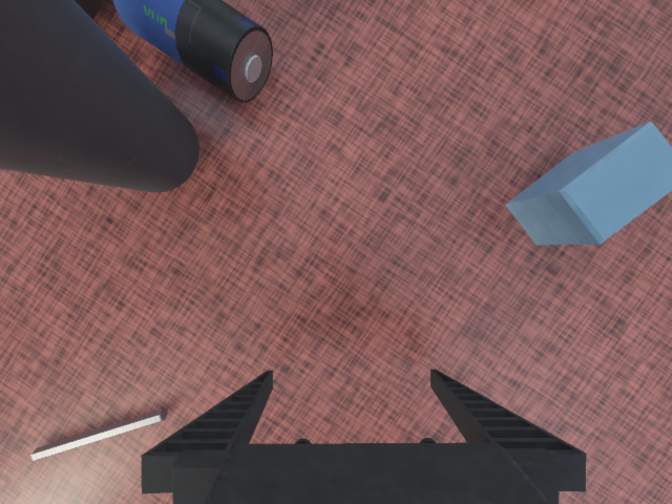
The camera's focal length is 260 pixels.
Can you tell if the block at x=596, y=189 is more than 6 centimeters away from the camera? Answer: Yes.
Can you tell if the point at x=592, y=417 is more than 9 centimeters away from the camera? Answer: Yes.
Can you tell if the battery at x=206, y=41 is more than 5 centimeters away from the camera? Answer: Yes.
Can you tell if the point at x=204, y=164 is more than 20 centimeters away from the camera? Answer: No.
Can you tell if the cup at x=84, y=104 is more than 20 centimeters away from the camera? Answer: No.
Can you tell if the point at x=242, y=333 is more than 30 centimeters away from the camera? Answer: No.
